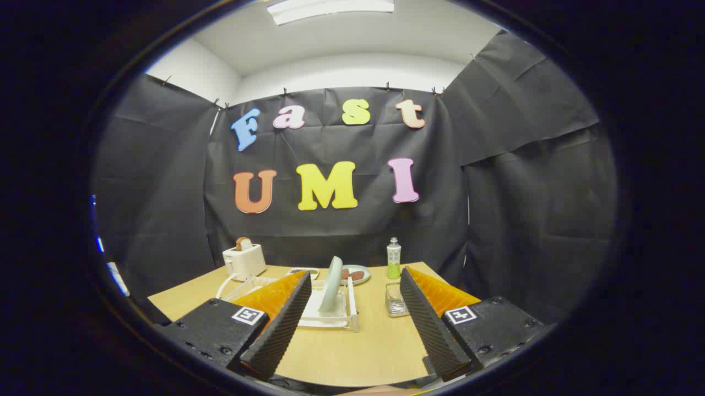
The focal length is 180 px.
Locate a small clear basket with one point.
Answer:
(395, 301)

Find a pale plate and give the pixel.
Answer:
(331, 284)

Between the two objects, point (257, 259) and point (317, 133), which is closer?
point (257, 259)

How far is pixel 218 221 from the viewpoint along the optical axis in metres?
0.892

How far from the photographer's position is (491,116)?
0.635 m

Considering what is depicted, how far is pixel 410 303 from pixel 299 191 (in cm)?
98.9

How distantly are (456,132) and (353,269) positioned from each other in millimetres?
1204

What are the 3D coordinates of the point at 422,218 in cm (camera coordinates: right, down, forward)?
(39.3, 11.2, 101.8)

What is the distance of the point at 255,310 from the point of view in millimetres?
63

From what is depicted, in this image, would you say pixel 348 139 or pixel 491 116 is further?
pixel 348 139

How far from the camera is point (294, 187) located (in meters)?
1.003

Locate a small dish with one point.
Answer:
(354, 274)

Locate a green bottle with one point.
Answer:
(392, 258)

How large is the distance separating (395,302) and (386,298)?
0.057 m

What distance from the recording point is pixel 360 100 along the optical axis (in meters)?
1.049

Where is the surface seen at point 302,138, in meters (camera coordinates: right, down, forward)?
(-0.344, -0.459, 1.011)

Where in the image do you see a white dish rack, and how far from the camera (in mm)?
(330, 314), 415 mm

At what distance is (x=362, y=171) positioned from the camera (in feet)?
3.399

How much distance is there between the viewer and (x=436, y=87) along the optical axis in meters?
1.089

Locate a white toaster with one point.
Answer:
(244, 260)

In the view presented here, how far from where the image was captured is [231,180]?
3.098ft

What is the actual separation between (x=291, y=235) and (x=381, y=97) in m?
1.245

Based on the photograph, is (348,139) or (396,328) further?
(348,139)
